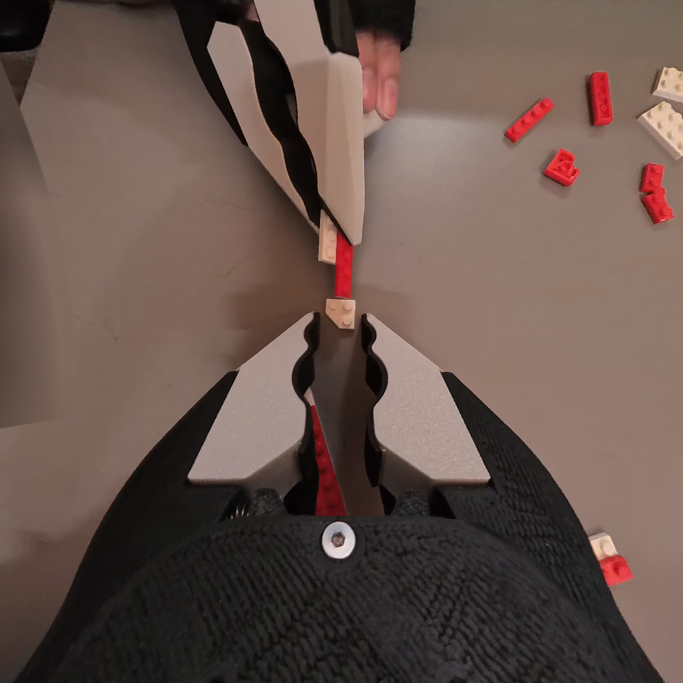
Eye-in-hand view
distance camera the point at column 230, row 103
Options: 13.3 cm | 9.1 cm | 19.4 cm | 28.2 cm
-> 13.3 cm
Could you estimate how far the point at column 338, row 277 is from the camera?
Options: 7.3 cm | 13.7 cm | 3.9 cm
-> 13.7 cm
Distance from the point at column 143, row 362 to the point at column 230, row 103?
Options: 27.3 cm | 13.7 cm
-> 13.7 cm
